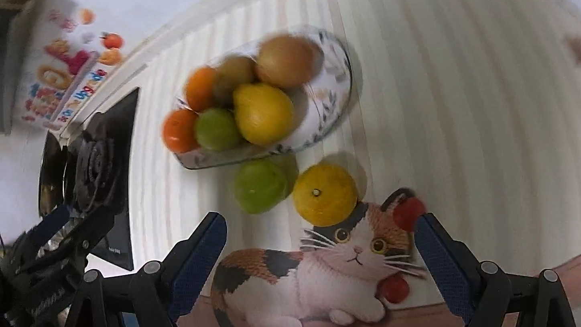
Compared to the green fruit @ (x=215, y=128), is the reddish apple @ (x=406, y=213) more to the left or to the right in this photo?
Right
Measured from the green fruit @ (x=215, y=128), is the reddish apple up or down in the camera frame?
Down
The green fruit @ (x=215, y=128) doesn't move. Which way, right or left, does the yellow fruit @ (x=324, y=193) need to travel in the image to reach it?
Left
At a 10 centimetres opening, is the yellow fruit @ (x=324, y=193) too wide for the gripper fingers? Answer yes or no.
No
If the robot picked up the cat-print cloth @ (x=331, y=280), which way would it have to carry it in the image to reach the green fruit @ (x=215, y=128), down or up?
Up
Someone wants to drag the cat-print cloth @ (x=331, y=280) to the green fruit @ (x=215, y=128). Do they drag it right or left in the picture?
Left
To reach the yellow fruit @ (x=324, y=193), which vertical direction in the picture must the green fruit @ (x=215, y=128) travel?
Down
